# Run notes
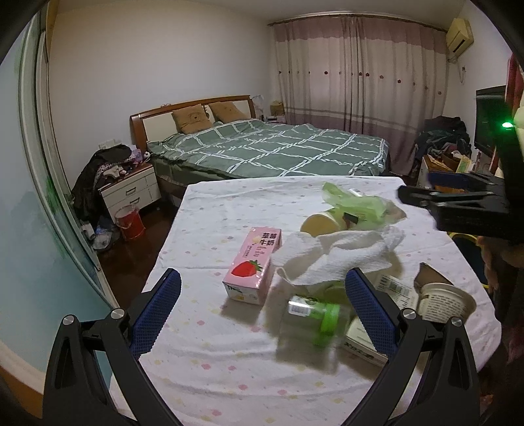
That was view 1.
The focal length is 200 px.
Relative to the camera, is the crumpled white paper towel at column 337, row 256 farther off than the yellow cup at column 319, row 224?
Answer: no
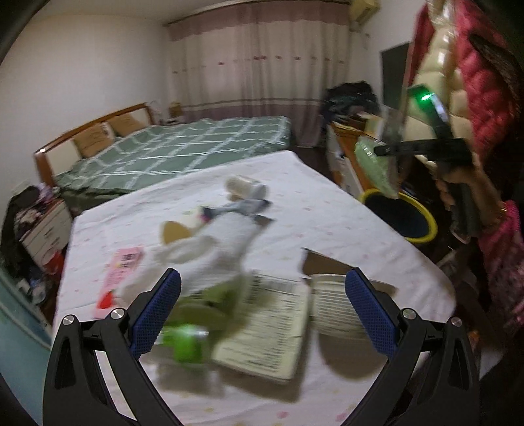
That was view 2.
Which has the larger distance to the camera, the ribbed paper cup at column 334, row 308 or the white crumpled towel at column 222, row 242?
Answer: Looks like the white crumpled towel.
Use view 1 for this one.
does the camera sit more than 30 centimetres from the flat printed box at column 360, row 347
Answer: no
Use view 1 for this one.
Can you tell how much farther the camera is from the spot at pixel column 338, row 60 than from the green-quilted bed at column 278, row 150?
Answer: 74.2 centimetres.
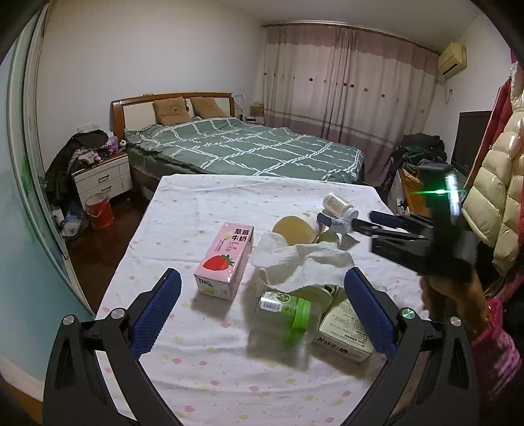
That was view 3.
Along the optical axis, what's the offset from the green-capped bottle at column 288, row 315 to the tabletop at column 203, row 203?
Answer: That's about 24.9 centimetres.
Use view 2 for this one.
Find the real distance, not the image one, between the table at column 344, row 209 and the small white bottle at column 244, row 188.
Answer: I get 19.7 centimetres.
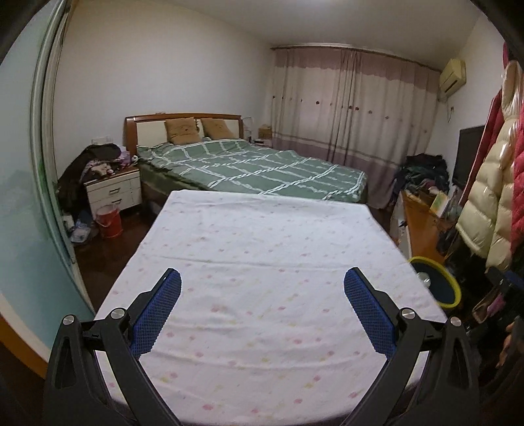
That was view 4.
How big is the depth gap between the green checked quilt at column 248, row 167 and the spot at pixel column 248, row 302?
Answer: It's 145.6 centimetres deeper.
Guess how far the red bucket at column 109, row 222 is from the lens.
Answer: The depth is 138.5 centimetres.
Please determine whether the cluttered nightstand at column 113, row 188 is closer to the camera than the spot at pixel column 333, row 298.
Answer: no
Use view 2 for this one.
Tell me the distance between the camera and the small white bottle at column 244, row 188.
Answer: Roughly 38.0 centimetres.
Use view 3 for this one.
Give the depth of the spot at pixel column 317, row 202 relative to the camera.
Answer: It's 49.7 centimetres away.
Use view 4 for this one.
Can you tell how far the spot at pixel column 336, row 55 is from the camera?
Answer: Close to 233.4 centimetres.
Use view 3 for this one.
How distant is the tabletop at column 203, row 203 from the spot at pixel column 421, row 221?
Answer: It comes to 41.5 centimetres.
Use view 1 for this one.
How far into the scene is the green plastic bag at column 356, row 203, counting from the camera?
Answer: Around 27.5 centimetres.
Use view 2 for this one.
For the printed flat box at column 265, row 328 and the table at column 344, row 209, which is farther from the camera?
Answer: the table
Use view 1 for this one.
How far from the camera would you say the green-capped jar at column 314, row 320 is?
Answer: Around 17.9 centimetres.
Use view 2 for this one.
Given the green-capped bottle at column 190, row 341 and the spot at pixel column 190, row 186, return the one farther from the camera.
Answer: The spot at pixel column 190, row 186 is deeper.
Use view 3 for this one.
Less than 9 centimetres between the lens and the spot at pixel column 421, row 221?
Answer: no
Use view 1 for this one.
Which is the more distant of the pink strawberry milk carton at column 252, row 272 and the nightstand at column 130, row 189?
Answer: The nightstand sits farther back.
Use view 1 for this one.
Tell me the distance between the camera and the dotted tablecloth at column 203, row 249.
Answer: About 34.6 centimetres from the camera.
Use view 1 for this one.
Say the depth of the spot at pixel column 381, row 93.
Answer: The camera is 210.3 centimetres from the spot at pixel column 381, row 93.
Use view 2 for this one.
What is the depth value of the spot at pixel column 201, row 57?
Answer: I'd estimate 238.5 centimetres.
